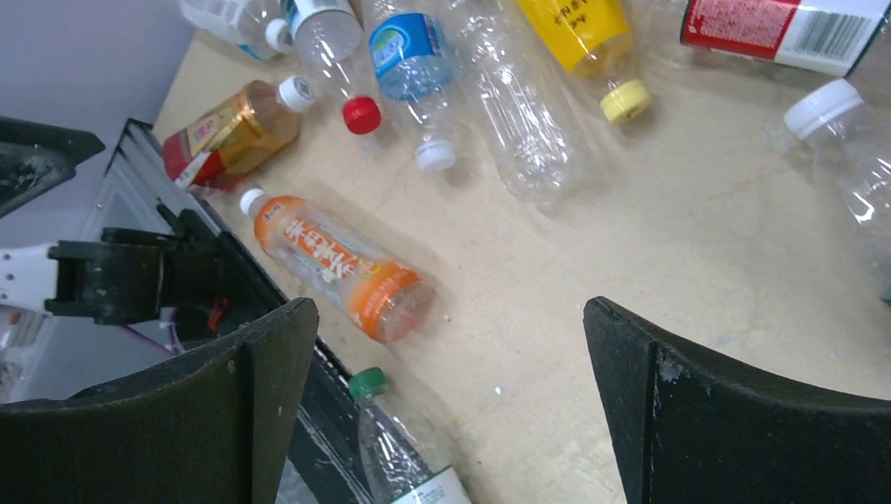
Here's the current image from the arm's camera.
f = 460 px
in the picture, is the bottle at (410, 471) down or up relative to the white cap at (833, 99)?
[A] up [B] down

[B] down

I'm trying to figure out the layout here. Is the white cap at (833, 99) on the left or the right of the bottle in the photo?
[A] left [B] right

[B] right

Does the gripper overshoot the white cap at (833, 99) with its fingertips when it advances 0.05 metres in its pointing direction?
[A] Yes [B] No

[B] No

